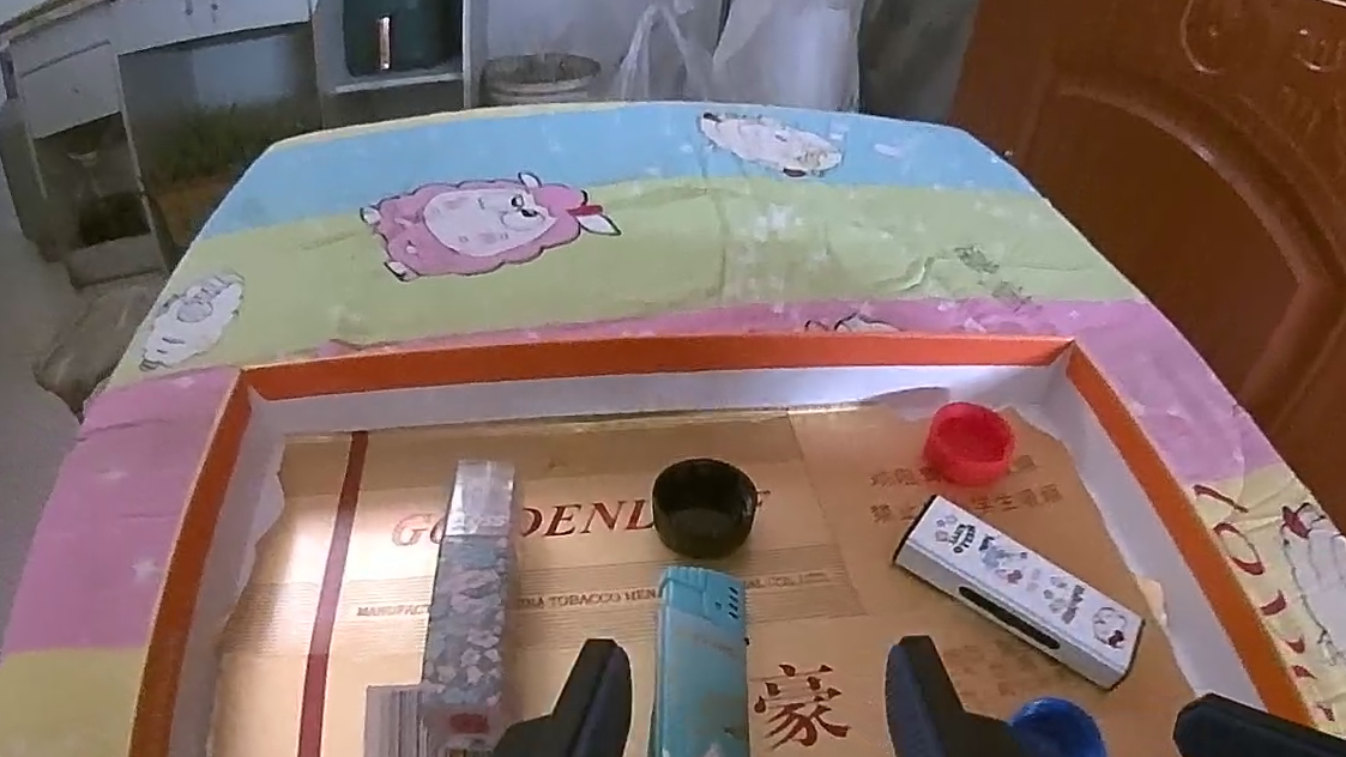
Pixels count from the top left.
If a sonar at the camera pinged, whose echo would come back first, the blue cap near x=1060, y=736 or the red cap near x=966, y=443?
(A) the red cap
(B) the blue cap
B
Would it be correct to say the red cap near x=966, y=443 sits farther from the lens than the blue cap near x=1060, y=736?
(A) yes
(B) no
A
